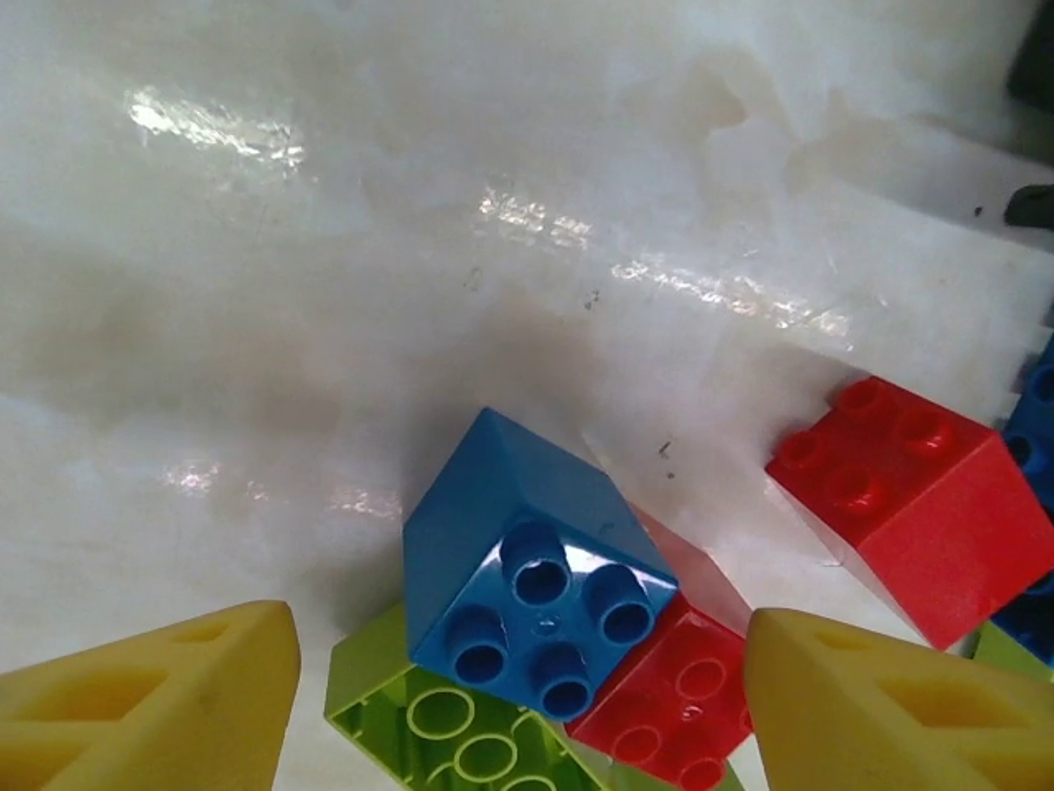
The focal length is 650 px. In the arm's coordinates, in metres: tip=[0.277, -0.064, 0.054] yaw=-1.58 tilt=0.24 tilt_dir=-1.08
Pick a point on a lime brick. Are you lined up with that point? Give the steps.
Lime brick: pixel (437, 734)
Spot straight below the gripper: (516, 621)
Gap right in the picture ≈ -0.012 m
Gap up in the picture ≈ -0.038 m
Picture right, in the arm's axes = (cos(yaw), sin(yaw)) = (cos(-1.58), sin(-1.58)) = (-0.009, -1.000)
Picture up, in the arm's axes = (-sin(yaw), cos(yaw)) = (1.000, -0.009)
Move = gap right × picture right + gap up × picture up = -0.012 × (-0.009, -1.000) + (-0.038) × (1.000, -0.009) = (-0.038, 0.012) m
Goal = tip + move = (0.277, -0.064) + (-0.038, 0.012) = (0.239, -0.052) m
Distance to move = √((-0.038)² + 0.012²) = 0.040 m
Lined up (within 0.02 m)? 0.040 ≥ 0.02, so no
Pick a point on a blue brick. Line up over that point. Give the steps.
Blue brick: pixel (536, 585)
Spot straight below the gripper: (516, 621)
Gap right in the picture ≈ 0.003 m
Gap up in the picture ≈ 0.005 m
Picture right, in the arm's axes = (cos(yaw), sin(yaw)) = (cos(-1.58), sin(-1.58)) = (-0.009, -1.000)
Picture up, in the arm's axes = (-sin(yaw), cos(yaw)) = (1.000, -0.009)
Move = gap right × picture right + gap up × picture up = 0.003 × (-0.009, -1.000) + 0.005 × (1.000, -0.009) = (0.005, -0.003) m
Goal = tip + move = (0.277, -0.064) + (0.005, -0.003) = (0.282, -0.067) m
Distance to move = √(0.005² + (-0.003)²) = 0.006 m
Already lined up (within 0.02 m)? 0.006 < 0.02, so yes
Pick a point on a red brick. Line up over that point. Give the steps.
Red brick: pixel (684, 692)
Spot straight below the gripper: (516, 621)
Gap right in the picture ≈ 0.029 m
Gap up in the picture ≈ -0.020 m
Picture right, in the arm's axes = (cos(yaw), sin(yaw)) = (cos(-1.58), sin(-1.58)) = (-0.009, -1.000)
Picture up, in the arm's axes = (-sin(yaw), cos(yaw)) = (1.000, -0.009)
Move = gap right × picture right + gap up × picture up = 0.029 × (-0.009, -1.000) + (-0.020) × (1.000, -0.009) = (-0.020, -0.029) m
Goal = tip + move = (0.277, -0.064) + (-0.020, -0.029) = (0.257, -0.093) m
Distance to move = √((-0.020)² + (-0.029)²) = 0.035 m
Already lined up (within 0.02 m)? 0.035 ≥ 0.02, so no
